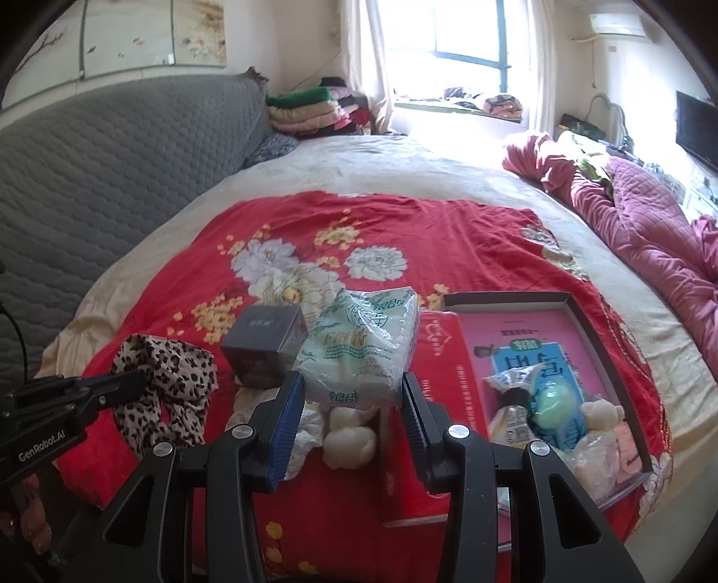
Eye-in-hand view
Depth-wise, of point [494, 102] and point [553, 149], the nearer is point [553, 149].
Depth-wise, of point [225, 349] and point [402, 140], the nearer is point [225, 349].
Depth-wise, of point [448, 173] and point [247, 263], the nearer is point [247, 263].
The distance from the camera to point [291, 384] is 4.3 inches.
The direct distance between point [247, 263] and point [553, 149] works out to 44.3 inches.
